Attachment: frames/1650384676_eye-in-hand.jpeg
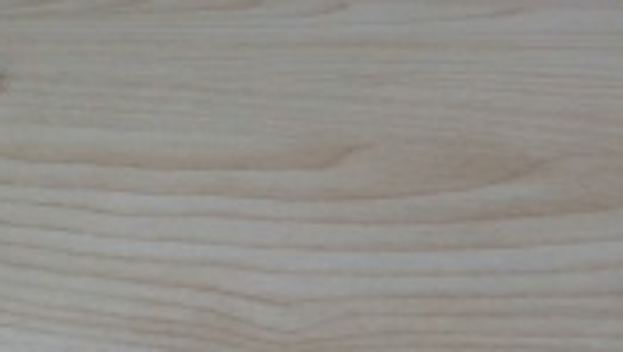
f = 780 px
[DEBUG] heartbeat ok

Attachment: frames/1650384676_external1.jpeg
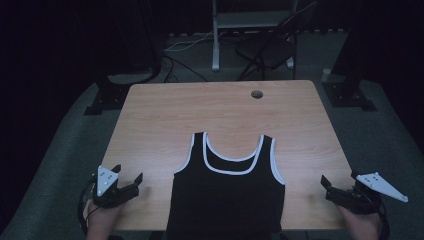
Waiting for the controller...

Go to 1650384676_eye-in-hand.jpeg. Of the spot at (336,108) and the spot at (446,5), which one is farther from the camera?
The spot at (446,5)
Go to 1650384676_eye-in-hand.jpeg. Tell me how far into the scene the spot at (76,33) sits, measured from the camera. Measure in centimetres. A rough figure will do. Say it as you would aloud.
Twenty-nine centimetres
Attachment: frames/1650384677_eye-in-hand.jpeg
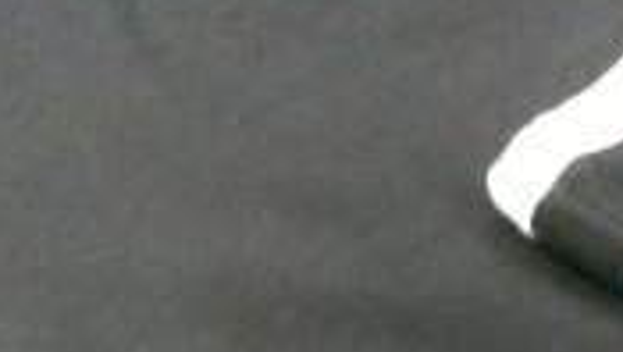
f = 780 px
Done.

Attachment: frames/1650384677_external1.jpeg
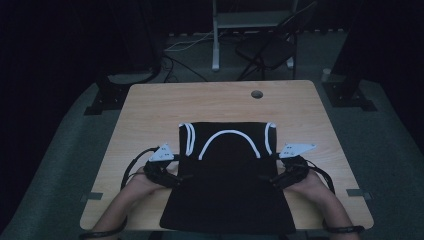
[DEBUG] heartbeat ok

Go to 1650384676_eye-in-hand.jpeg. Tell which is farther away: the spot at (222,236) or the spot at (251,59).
The spot at (251,59)
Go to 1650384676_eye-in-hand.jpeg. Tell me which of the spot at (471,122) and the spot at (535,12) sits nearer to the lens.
The spot at (471,122)
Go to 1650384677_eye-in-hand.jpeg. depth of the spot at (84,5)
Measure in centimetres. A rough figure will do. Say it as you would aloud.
Nineteen centimetres
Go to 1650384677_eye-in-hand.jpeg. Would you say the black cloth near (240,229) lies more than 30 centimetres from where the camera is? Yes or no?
No
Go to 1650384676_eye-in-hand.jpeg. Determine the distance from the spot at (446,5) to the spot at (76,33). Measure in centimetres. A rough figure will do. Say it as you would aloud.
Fourteen centimetres
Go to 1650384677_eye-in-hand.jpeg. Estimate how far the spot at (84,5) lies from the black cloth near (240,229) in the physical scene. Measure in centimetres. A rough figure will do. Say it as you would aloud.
Eight centimetres
